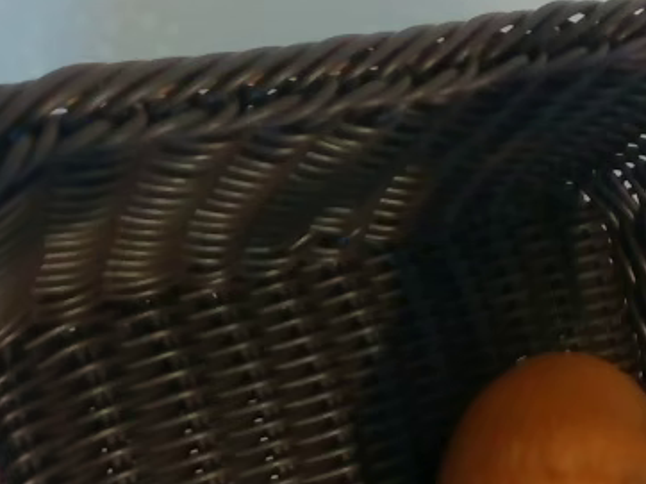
**Question:** How far is pixel (x=90, y=397) from where the picture was taken?
**Answer:** around 16.3 centimetres

**Question:** For my depth test, please say which of pixel (x=272, y=274) and pixel (x=111, y=188) is the farther object.
**Answer:** pixel (x=272, y=274)

**Question:** Is the orange at pixel (x=563, y=465) nearer to the camera than pixel (x=589, y=116), or the other way round?
**Answer:** the orange at pixel (x=563, y=465)

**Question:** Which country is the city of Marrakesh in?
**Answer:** Morocco

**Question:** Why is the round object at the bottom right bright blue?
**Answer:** It isn't blue; it's orange.

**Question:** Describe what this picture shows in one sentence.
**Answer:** It is a close view into a dark wicker basket with a rounded orange object in the lower right corner and a pale surface beyond the rim.

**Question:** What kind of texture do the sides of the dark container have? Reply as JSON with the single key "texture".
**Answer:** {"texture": "woven"}

